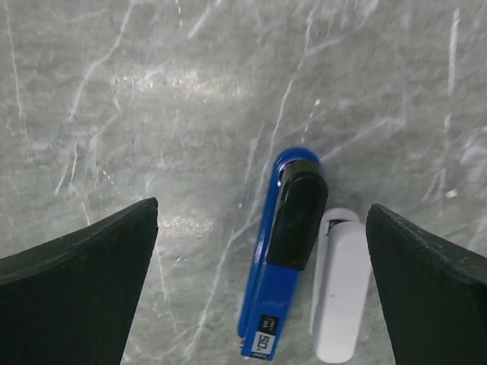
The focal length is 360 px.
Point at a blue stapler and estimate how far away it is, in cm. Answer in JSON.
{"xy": [298, 190], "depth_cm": 21.1}
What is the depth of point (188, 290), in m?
0.279
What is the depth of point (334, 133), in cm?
26.9
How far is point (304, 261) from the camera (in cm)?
22.6
